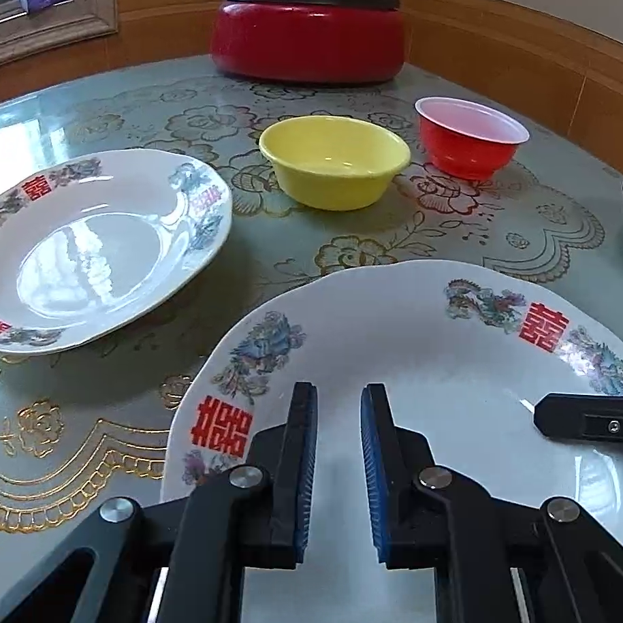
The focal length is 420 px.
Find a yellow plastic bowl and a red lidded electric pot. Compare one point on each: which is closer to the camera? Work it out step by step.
Yellow plastic bowl: at (336, 161), depth ≈ 36.2 cm
Red lidded electric pot: at (308, 28), depth ≈ 49.8 cm
Comparison: 36.2 < 49.8
Answer: yellow plastic bowl
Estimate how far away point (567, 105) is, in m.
1.083
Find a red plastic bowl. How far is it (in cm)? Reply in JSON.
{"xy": [470, 144], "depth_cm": 34.4}
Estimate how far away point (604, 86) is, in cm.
95.2
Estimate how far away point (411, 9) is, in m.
1.425
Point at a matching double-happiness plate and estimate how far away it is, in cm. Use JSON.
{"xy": [86, 250], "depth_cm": 24.7}
